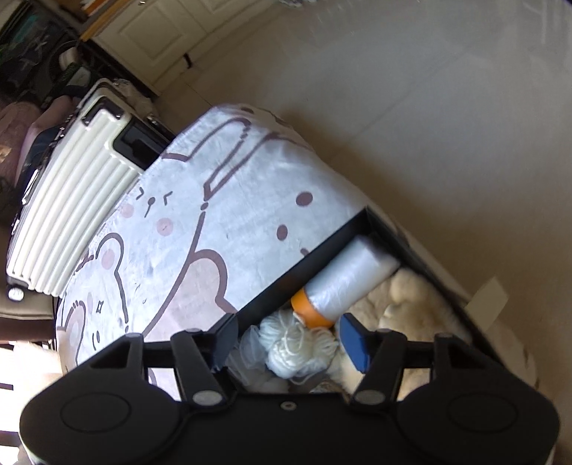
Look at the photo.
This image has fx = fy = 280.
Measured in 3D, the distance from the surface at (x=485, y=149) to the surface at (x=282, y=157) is 15 in.
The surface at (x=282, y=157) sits 14 in from the camera.
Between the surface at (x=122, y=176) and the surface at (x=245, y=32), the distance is 37 in.
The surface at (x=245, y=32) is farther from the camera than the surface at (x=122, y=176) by 20 in.
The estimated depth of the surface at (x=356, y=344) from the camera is 4 in.
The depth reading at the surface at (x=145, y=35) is 34 in.
